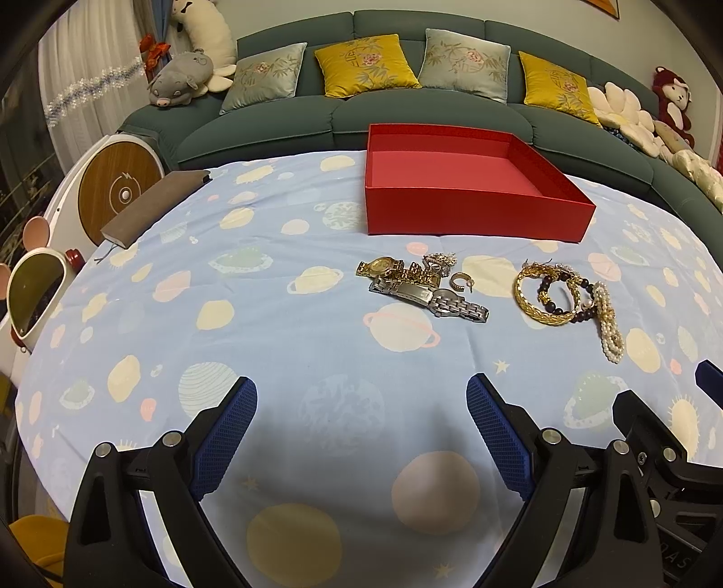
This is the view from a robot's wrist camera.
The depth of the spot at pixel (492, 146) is 37.5 cm.
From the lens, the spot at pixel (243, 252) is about 25.6 cm away.
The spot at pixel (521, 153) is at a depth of 33.3 cm.
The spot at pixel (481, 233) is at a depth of 24.6 cm.
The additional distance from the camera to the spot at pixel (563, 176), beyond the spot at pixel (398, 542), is 14.4 cm.
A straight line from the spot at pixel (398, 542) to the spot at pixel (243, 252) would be 26.6 cm long.
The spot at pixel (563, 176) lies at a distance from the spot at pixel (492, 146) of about 17.2 cm.
